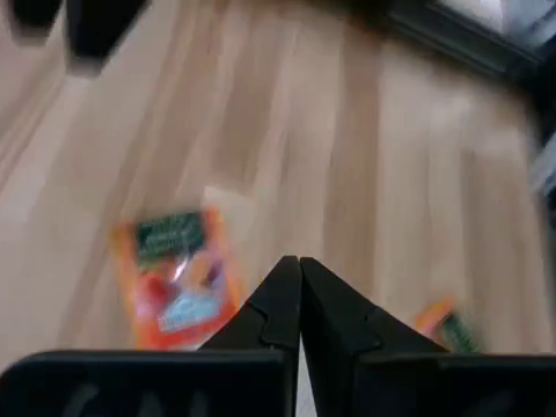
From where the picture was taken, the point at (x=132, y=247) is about 0.196 m away.
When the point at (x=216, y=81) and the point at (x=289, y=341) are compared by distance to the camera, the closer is the point at (x=289, y=341).
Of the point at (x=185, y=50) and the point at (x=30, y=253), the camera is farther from the point at (x=185, y=50).
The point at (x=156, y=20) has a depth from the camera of 0.245 m.
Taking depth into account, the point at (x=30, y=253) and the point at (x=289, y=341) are 0.169 m apart.
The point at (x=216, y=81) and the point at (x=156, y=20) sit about 0.056 m from each other.
